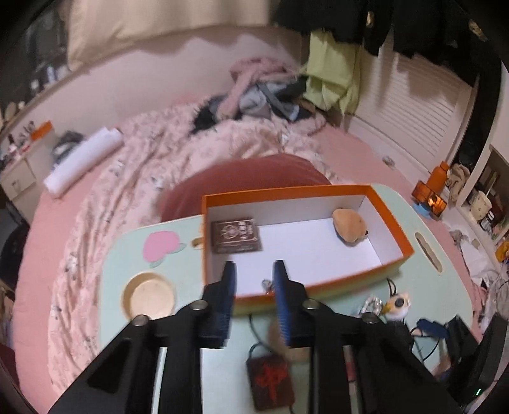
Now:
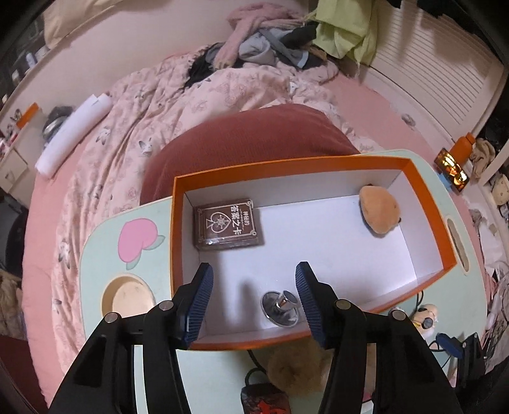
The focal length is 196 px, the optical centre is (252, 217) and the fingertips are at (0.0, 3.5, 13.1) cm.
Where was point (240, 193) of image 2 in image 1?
[245, 213]
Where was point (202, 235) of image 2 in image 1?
[217, 241]
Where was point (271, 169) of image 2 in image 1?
[269, 194]
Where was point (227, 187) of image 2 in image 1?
[236, 207]
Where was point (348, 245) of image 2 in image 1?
[325, 250]
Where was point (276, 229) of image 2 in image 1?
[271, 239]
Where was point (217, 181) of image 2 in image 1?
[230, 201]
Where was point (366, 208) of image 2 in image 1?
[337, 223]
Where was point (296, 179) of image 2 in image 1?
[287, 203]
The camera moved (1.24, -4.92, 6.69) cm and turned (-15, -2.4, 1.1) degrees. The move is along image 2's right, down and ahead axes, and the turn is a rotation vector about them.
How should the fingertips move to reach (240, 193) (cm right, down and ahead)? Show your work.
In image 1: (245, 213)
Lens distortion: small
Without the rotation = (245, 213) rotated by (15, 2.4, -1.1) degrees = (253, 160)
Parallax in y = 160 - 193 = -33 px
Pixels from centre = 160 - 217 = -57 px
Depth = (focal length × move down - pixels from centre × move ahead) / parallax = (196 × (-4.92) - (-57) × 6.69) / (-33) = (-964.32 - (-381.33)) / (-33) = -582.99 / (-33) = 17.7 cm
Right of the camera = (x - centre x) × depth / focal length = (240 - 252) × 17.7 / 196 = -1.1 cm
Down from the camera = (y - centre y) × depth / focal length = (193 - 217) × 17.7 / 196 = -2.2 cm
Offset = (right, down, depth) - fingertips = (-1.1, -2.2, 17.7) - (0.0, 3.5, 13.1) = (-1.1, -5.7, 4.6) cm
Between the fingers? no
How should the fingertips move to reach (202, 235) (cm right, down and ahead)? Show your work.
In image 1: (217, 241)
Lens distortion: small
Without the rotation = (217, 241) rotated by (15, 2.4, -1.1) degrees = (225, 190)
Parallax in y = 190 - 235 = -45 px
Pixels from centre = 190 - 217 = -27 px
Depth = (focal length × move down - pixels from centre × move ahead) / parallax = (196 × (-4.92) - (-27) × 6.69) / (-45) = (-964.32 - (-180.63)) / (-45) = -783.69 / (-45) = 17.4 cm
Right of the camera ≈ -4.6 cm
Down from the camera ≈ 1.6 cm
Offset = (right, down, depth) - fingertips = (-4.6, 1.6, 17.4) - (0.0, 3.5, 13.1) = (-4.6, -1.9, 4.3) cm
Between the fingers? no
